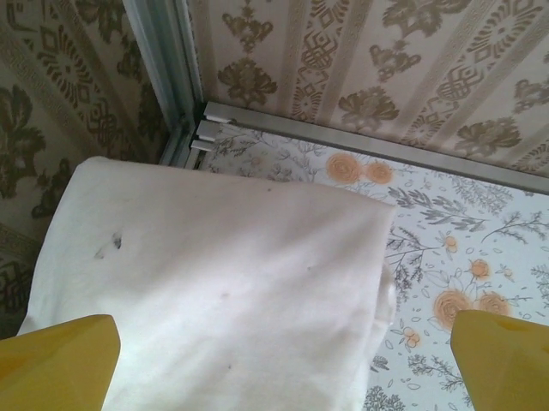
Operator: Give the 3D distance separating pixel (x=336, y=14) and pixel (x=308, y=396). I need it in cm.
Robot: Somewhere around 28.8 cm.
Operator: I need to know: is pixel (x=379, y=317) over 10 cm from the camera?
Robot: Yep.
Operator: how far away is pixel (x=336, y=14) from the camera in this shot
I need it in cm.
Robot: It's 28.5 cm away.
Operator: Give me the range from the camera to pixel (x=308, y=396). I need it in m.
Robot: Looks like 0.157 m.
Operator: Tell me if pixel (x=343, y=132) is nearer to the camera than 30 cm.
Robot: Nope.
